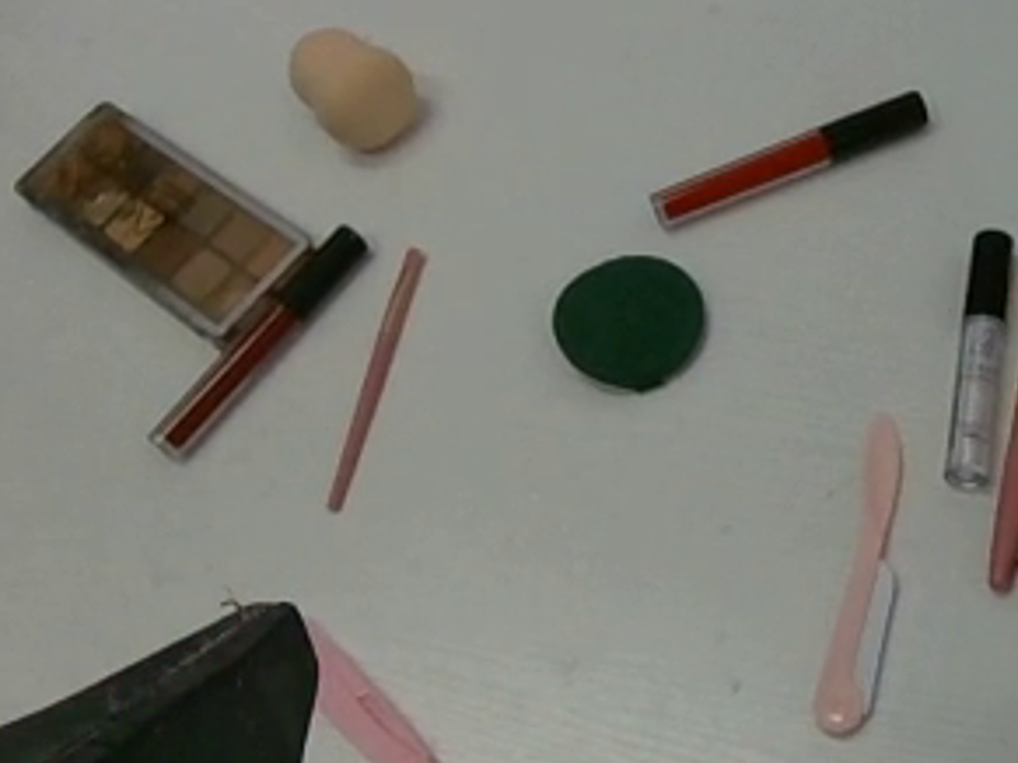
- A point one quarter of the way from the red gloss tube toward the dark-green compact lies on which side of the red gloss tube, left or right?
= left
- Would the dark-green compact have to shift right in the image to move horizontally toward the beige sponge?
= no
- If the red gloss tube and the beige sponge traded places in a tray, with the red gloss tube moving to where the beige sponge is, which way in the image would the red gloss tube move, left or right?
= left
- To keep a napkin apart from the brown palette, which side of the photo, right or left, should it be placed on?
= right
